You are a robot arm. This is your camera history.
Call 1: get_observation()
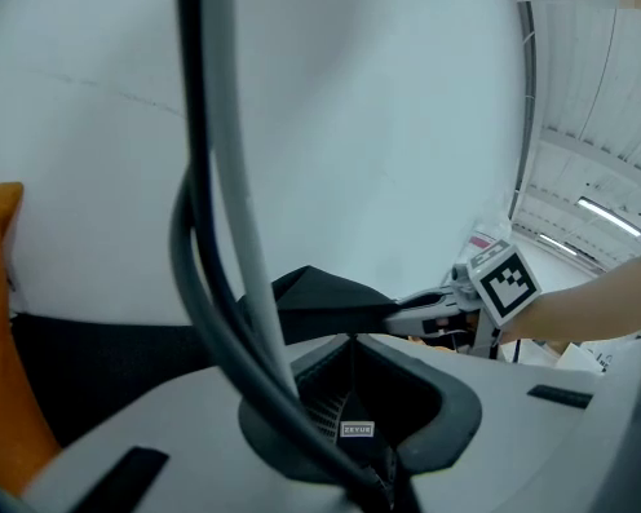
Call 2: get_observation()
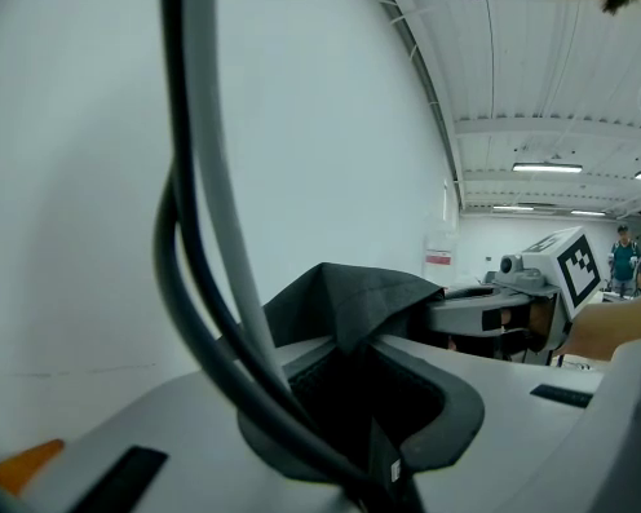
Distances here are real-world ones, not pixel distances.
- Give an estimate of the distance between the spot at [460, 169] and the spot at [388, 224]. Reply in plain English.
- 316.2 centimetres
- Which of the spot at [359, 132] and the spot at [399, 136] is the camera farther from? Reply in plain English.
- It's the spot at [399, 136].
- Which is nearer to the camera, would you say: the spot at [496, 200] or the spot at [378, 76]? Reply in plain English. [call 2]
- The nearer one is the spot at [378, 76].
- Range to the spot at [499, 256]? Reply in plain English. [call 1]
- It's 15.3 centimetres away.
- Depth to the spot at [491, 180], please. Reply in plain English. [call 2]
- Roughly 279.9 centimetres from the viewpoint.
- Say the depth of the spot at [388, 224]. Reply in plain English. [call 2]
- 83.0 centimetres, roughly.
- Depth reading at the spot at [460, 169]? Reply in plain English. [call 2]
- Approximately 269.9 centimetres.
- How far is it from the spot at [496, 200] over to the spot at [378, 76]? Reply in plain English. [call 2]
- 572.4 centimetres
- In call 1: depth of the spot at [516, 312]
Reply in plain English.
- Looks like 14.5 centimetres.
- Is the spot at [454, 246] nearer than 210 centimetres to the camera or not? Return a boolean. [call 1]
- true
